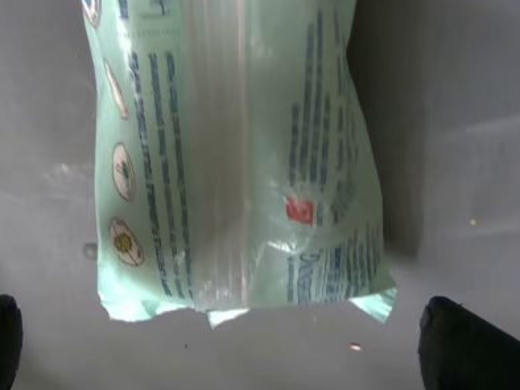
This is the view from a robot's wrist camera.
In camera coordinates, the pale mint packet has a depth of 4 inches.
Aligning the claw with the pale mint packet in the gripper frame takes 0 inches to the right and 1 inch up.
